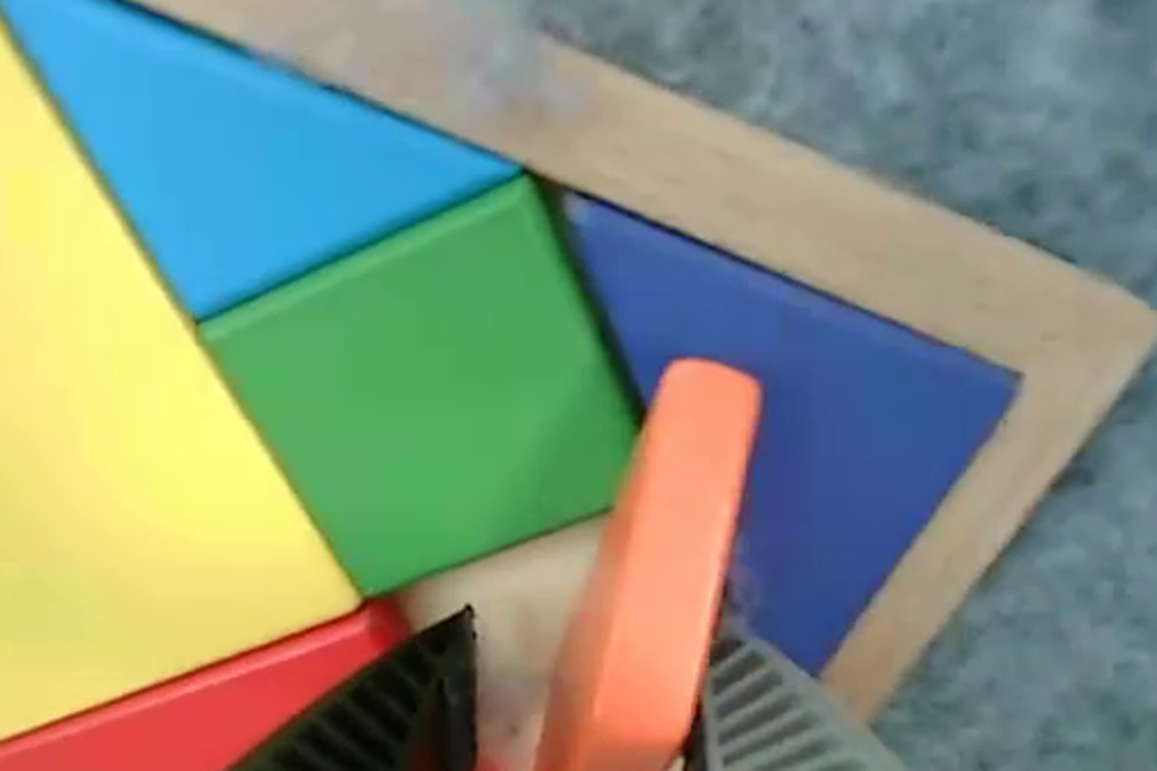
Sorting detections by x ascending, would the yellow triangle seen at [109, 538] come after or before an object sitting exactly at the image centre?

before

If a cursor that belongs on the yellow triangle seen at [109, 538] sat on the green square seen at [430, 391] instead, which way would it be off, right or left?

right

Scanning this photo from bottom to top, which do you reach first, the yellow triangle seen at [109, 538] or the green square seen at [430, 391]?

the yellow triangle

